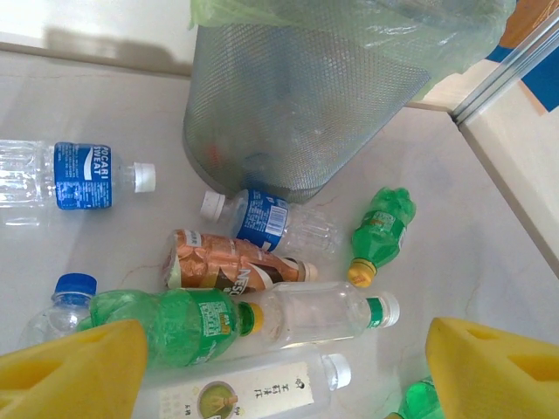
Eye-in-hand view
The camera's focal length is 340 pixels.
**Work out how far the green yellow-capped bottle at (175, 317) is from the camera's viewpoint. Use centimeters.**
Its depth is about 25.0 cm.

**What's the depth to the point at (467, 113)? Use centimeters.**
Depth: 81.1 cm.

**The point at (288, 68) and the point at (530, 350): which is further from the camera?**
The point at (288, 68), by depth.

